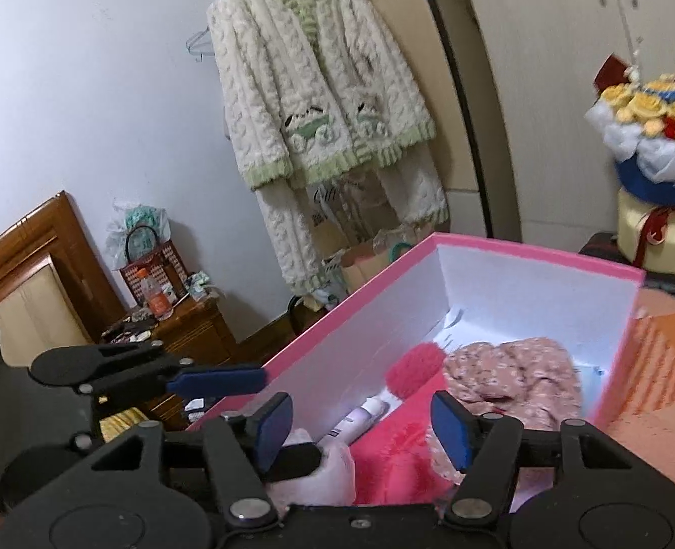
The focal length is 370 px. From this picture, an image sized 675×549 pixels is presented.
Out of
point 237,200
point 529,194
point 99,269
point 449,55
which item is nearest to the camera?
point 449,55

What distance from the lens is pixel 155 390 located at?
0.17m

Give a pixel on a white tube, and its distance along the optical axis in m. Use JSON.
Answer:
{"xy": [359, 419], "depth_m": 0.310}

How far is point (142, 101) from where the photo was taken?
3.853 feet

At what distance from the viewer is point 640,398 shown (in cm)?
22.7

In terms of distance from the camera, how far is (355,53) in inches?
35.83

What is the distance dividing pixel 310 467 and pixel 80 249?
1.39 meters

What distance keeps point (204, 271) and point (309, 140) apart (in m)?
0.79

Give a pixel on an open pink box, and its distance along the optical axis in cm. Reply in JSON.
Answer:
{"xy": [536, 253], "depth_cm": 27.3}

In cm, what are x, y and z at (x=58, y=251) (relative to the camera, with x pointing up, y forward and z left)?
(11.5, 110.0, 102.3)

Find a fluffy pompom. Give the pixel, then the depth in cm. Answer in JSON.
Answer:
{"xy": [417, 369], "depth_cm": 30.3}

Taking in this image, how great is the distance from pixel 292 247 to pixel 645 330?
2.821ft

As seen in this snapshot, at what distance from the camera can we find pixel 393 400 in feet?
1.07

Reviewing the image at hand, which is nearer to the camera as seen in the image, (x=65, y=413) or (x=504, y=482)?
(x=504, y=482)

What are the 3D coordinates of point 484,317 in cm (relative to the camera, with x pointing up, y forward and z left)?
(-4.2, 35.6, -14.7)

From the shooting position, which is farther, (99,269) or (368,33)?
(99,269)

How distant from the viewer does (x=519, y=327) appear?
1.062ft

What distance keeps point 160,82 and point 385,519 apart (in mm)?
1545

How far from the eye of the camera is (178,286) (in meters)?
1.17

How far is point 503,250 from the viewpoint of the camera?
0.978ft
